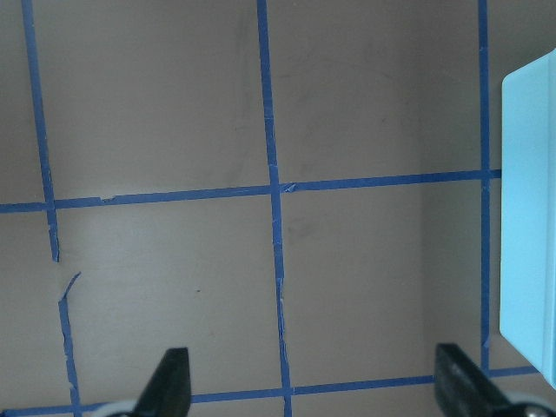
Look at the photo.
Along the viewing direction, how far away is the spot at (247, 212)? Answer in cm. Round it.
Answer: Somewhere near 45 cm.
Along the viewing direction, how far away is the spot at (212, 236)? Answer in cm. Round it.
Answer: Somewhere near 45 cm.
Along the viewing direction, how far away is the spot at (509, 71)? Answer in cm. Round it.
Answer: Somewhere near 44 cm.
